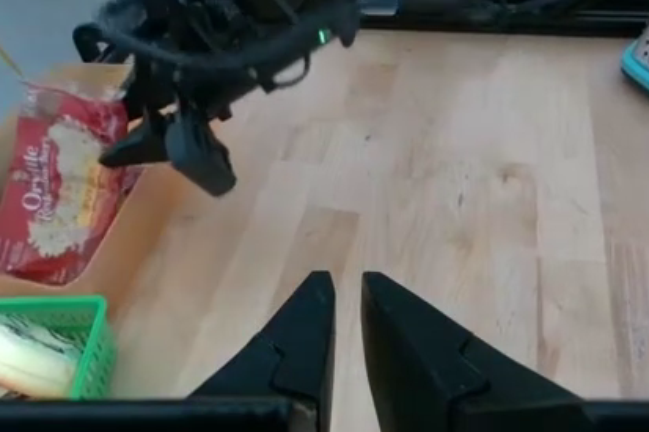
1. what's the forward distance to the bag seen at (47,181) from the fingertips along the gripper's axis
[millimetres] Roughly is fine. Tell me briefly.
290 mm along the approach axis.
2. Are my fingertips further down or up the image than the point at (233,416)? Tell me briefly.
The fingertips are further up in the image.
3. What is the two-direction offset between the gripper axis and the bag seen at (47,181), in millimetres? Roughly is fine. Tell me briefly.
It's 211 mm left and 69 mm down.
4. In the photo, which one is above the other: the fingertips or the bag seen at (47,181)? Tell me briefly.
The bag seen at (47,181) appears above the fingertips in the photo.
